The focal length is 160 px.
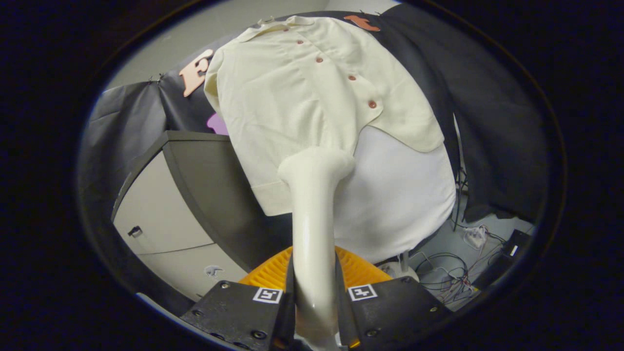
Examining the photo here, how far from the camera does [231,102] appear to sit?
24.0cm

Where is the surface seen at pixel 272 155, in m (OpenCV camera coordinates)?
(-0.071, -0.050, 0.253)

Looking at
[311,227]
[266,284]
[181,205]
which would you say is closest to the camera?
[266,284]

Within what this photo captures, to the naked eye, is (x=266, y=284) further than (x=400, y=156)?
No

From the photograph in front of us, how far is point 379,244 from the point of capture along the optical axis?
279mm

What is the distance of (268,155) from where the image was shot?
25.3 centimetres

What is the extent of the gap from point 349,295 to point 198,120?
869 millimetres

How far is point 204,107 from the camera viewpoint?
1.774ft

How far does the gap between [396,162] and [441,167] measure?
11.5cm

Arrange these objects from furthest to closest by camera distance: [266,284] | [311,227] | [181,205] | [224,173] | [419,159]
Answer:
[419,159] > [224,173] > [181,205] > [311,227] > [266,284]

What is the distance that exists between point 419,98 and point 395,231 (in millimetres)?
310

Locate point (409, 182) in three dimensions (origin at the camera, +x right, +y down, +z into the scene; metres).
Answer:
(0.173, 0.001, 0.257)

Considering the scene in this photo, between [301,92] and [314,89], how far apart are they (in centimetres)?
2.4

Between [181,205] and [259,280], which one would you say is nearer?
[259,280]

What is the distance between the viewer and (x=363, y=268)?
96mm

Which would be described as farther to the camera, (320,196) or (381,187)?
(381,187)

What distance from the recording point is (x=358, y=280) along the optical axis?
0.083 m

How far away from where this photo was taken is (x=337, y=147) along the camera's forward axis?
24.9cm

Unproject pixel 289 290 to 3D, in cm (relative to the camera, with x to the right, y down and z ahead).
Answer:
(-1.6, 7.5, 7.4)

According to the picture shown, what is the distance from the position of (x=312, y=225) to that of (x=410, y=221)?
0.249 m

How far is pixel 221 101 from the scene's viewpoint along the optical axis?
24.4cm

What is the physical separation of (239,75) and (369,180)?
351 millimetres

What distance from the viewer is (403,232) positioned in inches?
10.78
